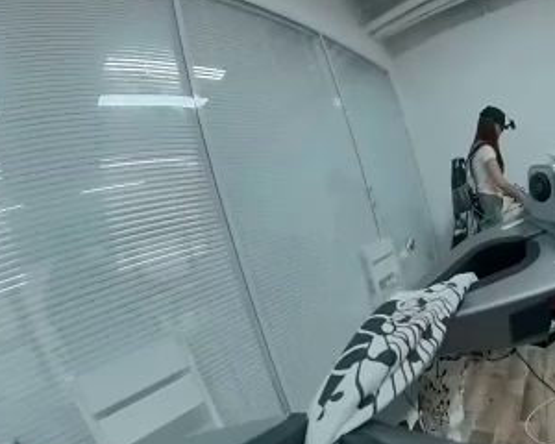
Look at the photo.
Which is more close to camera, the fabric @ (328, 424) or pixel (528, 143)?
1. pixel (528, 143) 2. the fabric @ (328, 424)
2. the fabric @ (328, 424)
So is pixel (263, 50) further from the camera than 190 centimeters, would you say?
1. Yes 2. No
2. No
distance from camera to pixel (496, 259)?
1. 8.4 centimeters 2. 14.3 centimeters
2. 14.3 centimeters
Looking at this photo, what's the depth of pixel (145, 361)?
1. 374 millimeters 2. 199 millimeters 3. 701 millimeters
3. 701 millimeters
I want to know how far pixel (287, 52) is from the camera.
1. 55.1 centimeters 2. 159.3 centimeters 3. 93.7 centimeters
2. 159.3 centimeters
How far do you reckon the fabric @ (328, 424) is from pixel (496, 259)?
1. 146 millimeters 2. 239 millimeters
1. 146 millimeters
